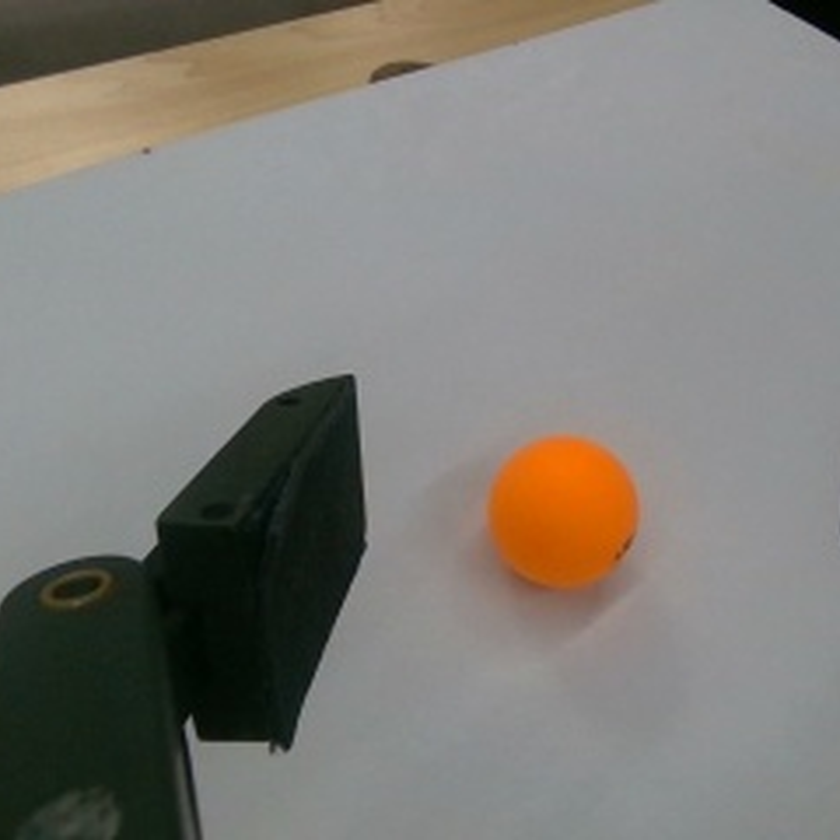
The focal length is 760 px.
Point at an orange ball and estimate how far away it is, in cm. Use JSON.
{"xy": [561, 502], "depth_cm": 19.0}
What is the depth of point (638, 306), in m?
0.290
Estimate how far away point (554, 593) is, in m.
0.212
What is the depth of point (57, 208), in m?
0.272
